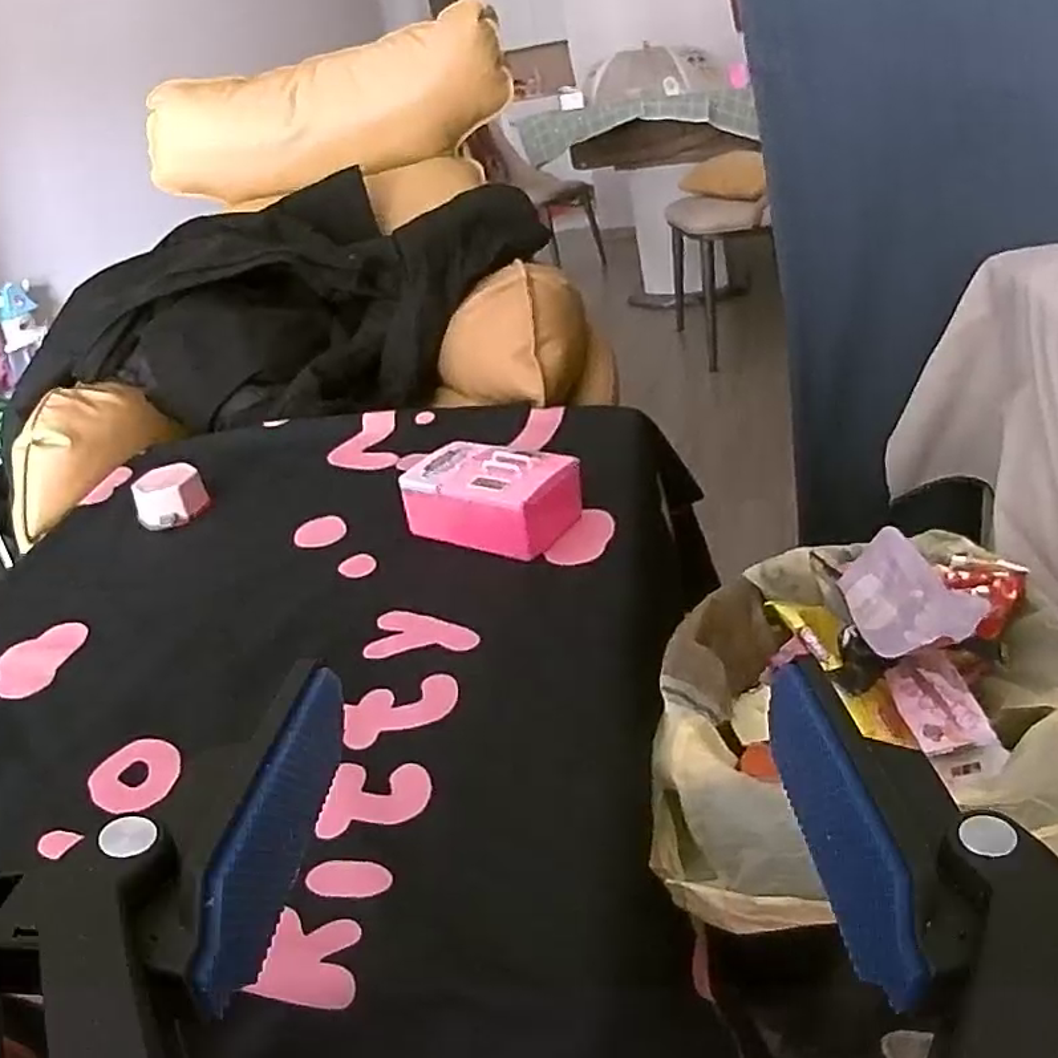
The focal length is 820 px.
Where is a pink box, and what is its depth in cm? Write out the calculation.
Location: (469, 494)
Opposite edges: (400, 488), (580, 512)
Size in pixels = √((580 - 400)² + (512 - 488)²) = 182 px
True size ≈ 12.7 cm
Depth = focal length × true size / size in pixels = 820 × 12.7 / 182 = 57.2 cm
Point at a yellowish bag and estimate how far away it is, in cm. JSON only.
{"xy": [726, 848], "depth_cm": 31.9}
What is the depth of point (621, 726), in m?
0.397
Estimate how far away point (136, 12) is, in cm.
253.0
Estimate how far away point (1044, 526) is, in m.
0.408
